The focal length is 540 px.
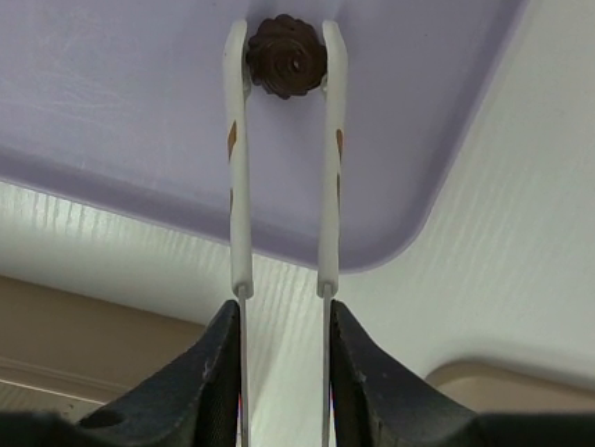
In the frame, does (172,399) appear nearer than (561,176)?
Yes

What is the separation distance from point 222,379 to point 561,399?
9.62 inches

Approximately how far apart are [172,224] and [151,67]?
65 mm

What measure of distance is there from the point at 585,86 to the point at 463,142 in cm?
5.2

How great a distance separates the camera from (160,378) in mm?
93

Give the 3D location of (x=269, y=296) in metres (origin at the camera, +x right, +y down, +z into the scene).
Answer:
(-0.013, 0.033, 0.248)

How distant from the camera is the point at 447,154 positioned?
21.8cm

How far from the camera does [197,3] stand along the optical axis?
19.7 cm

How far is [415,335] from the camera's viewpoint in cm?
26.0

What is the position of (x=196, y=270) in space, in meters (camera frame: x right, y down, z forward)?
(-0.045, 0.021, 0.241)

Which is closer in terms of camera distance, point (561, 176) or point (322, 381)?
point (561, 176)

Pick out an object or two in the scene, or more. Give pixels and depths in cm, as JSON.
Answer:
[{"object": "purple tray", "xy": [60, 39], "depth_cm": 19.9}, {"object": "dark brown chocolate", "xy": [287, 56], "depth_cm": 18.6}]

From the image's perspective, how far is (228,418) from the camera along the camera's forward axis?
9.9 cm

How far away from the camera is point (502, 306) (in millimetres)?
256

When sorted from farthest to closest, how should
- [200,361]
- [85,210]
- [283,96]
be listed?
[85,210] → [283,96] → [200,361]

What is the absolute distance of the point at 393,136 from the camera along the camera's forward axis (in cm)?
21.9

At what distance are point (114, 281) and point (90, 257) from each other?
0.015 m

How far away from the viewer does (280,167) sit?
22.3 centimetres
